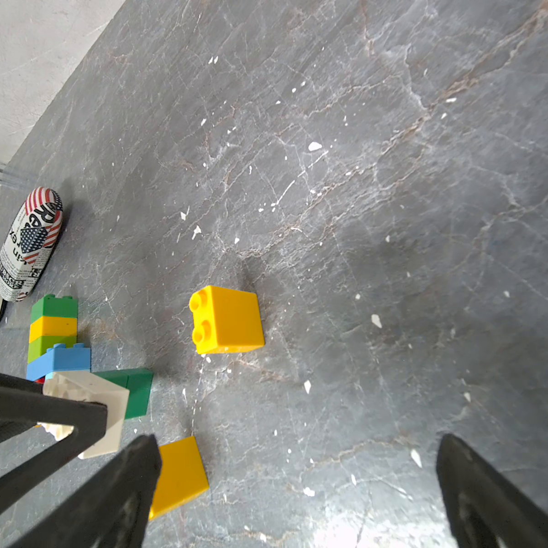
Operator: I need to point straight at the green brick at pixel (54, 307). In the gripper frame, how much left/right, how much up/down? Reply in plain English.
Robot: Move 25.7 cm to the left and 8.2 cm down.
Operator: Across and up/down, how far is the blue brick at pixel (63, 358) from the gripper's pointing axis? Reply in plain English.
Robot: To line the gripper up with the blue brick at pixel (63, 358) in its own frame, it should move 22.1 cm to the left and 10.3 cm down.
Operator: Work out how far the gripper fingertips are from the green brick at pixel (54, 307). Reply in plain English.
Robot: It measures 33.9 cm.
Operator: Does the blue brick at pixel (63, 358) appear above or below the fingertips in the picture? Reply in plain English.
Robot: In the picture, the blue brick at pixel (63, 358) is above the fingertips.
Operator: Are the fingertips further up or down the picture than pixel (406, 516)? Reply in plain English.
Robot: In the picture, the fingertips appear further up.
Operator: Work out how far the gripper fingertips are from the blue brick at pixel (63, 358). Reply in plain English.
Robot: It measures 28.9 cm.
